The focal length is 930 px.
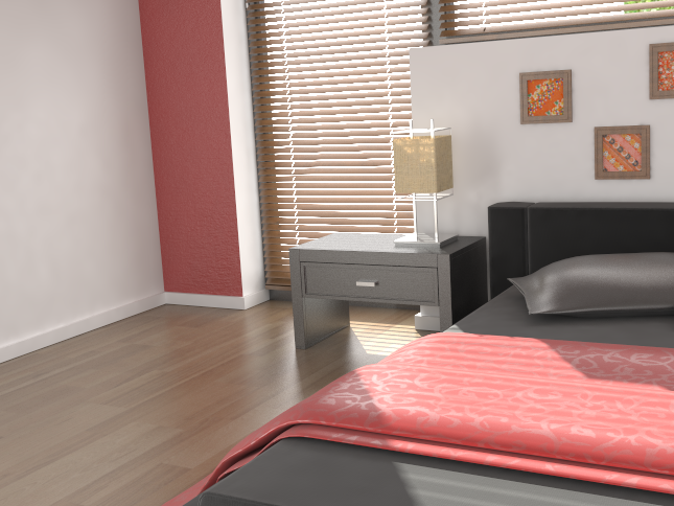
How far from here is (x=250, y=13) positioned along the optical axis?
4.52m

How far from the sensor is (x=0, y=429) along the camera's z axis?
3077mm

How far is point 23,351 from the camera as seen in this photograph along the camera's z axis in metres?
3.99

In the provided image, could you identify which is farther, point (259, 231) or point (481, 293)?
point (259, 231)

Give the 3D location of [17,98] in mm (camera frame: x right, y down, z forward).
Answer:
(-1373, -662, 3930)

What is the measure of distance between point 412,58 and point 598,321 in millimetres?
1512

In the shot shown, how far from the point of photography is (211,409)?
316cm

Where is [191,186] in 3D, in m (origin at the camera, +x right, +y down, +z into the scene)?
(-0.73, -0.33, 4.64)

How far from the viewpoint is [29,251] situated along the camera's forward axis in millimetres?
4022

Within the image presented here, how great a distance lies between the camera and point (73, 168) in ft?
13.9

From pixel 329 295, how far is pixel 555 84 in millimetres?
1203

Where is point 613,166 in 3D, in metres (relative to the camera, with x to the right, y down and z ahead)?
(1.05, -0.33, 3.55)

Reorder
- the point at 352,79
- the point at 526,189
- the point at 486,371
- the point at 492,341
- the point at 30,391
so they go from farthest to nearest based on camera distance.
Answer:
the point at 352,79, the point at 526,189, the point at 30,391, the point at 492,341, the point at 486,371

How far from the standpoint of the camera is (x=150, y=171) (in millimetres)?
4723

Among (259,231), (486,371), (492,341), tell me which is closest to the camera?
(486,371)

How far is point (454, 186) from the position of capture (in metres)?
3.87

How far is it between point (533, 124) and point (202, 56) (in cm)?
170

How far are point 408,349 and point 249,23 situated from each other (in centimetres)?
246

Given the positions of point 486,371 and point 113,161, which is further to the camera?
point 113,161

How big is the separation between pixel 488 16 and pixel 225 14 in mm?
1253

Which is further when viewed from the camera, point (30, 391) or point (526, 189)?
point (526, 189)

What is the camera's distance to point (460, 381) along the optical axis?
218 centimetres

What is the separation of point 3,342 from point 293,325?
1.27m
